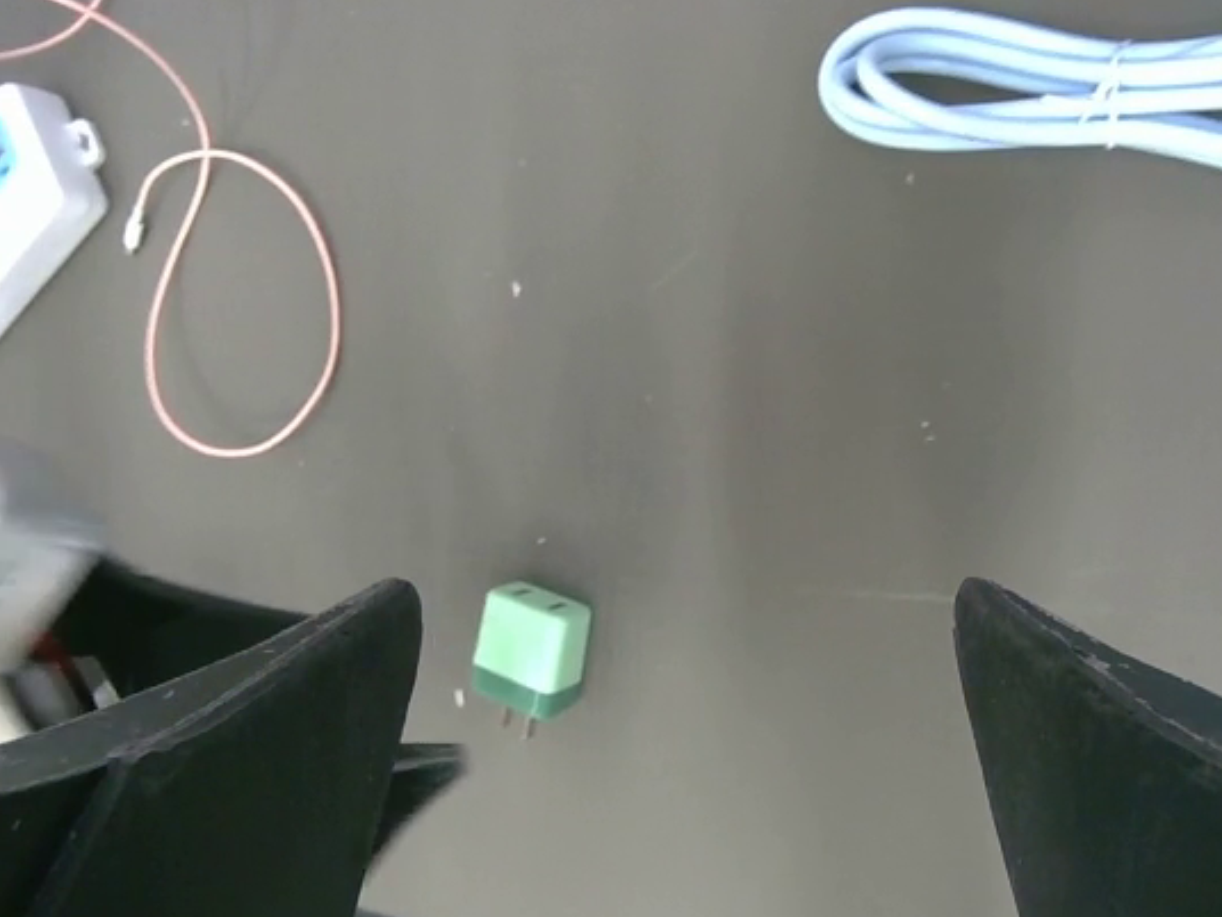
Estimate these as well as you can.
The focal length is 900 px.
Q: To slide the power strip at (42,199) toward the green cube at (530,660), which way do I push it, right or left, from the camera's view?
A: right
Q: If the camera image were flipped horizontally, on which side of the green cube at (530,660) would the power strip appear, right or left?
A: right
